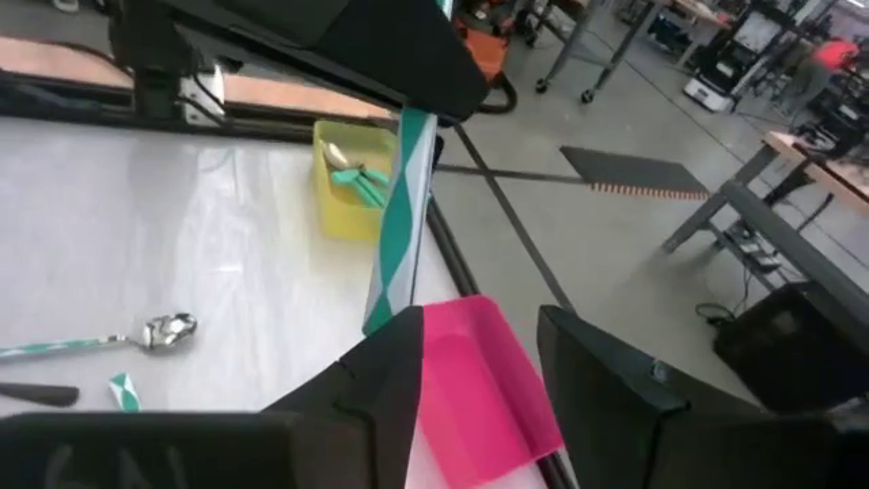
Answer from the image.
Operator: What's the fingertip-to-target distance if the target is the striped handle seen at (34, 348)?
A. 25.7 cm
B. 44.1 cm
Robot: B
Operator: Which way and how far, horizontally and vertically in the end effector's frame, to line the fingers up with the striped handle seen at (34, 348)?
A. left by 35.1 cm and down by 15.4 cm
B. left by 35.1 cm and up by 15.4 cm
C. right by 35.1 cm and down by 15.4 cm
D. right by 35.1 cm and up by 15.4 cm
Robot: A
